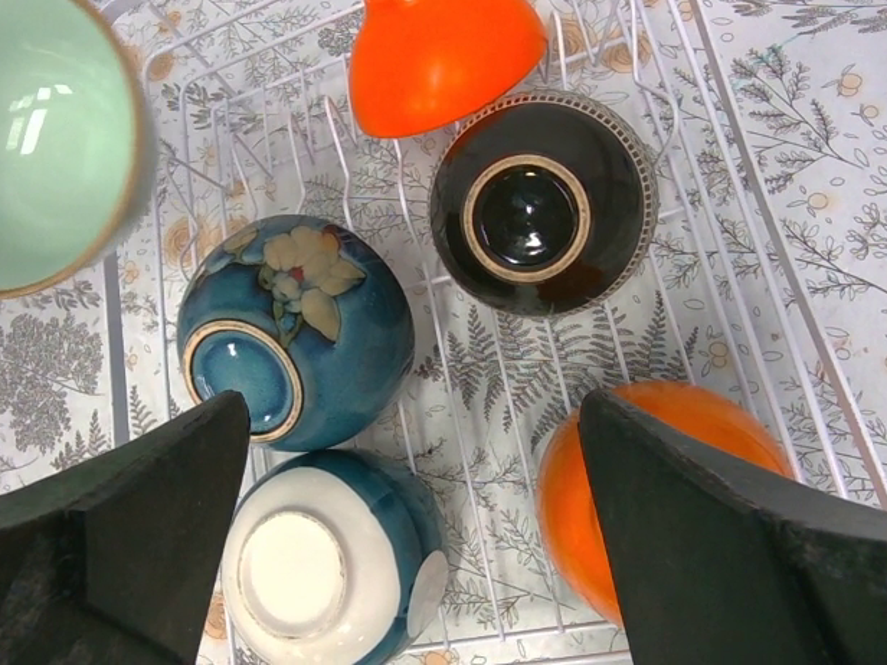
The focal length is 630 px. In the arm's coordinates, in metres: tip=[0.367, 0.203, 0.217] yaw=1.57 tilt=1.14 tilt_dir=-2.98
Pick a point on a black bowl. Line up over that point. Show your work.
Black bowl: at (543, 189)
Where the gripper would land: (543, 445)
Error right in the image ≈ 0.022 m
Error up in the image ≈ 0.098 m
Image right, in the arm's axes = (cos(yaw), sin(yaw)) = (cos(1.57), sin(1.57)) = (0.001, 1.000)
Image up, in the arm's axes = (-sin(yaw), cos(yaw)) = (-1.000, 0.001)
Move = error right × image right + error up × image up = 0.022 × (0.001, 1.000) + 0.098 × (-1.000, 0.001) = (-0.098, 0.022) m
Target = tip + move = (0.367, 0.203) + (-0.098, 0.022) = (0.269, 0.225) m
Distance to move = √((-0.098)² + 0.022²) = 0.100 m
Lined up before moving (within 0.02 m)? 0.100 ≥ 0.02, so no
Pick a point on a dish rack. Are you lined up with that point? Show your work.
Dish rack: at (709, 323)
Where the gripper would land: (543, 445)
Error right in the image ≈ 0.091 m
Error up in the image ≈ 0.062 m
Image right, in the arm's axes = (cos(yaw), sin(yaw)) = (cos(1.57), sin(1.57)) = (0.001, 1.000)
Image up, in the arm's axes = (-sin(yaw), cos(yaw)) = (-1.000, 0.001)
Move = error right × image right + error up × image up = 0.091 × (0.001, 1.000) + 0.062 × (-1.000, 0.001) = (-0.062, 0.091) m
Target = tip + move = (0.367, 0.203) + (-0.062, 0.091) = (0.305, 0.294) m
Distance to move = √((-0.062)² + 0.091²) = 0.110 m
Lined up (within 0.02 m)? 0.110 ≥ 0.02, so no
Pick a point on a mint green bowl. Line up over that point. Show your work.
Mint green bowl: at (5, 161)
Where the gripper would land: (543, 445)
Error right in the image ≈ -0.183 m
Error up in the image ≈ 0.108 m
Image right, in the arm's axes = (cos(yaw), sin(yaw)) = (cos(1.57), sin(1.57)) = (0.001, 1.000)
Image up, in the arm's axes = (-sin(yaw), cos(yaw)) = (-1.000, 0.001)
Move = error right × image right + error up × image up = -0.183 × (0.001, 1.000) + 0.108 × (-1.000, 0.001) = (-0.108, -0.183) m
Target = tip + move = (0.367, 0.203) + (-0.108, -0.183) = (0.259, 0.020) m
Distance to move = √((-0.108)² + (-0.183)²) = 0.212 m
Lined up before moving (within 0.02 m)? 0.212 ≥ 0.02, so no
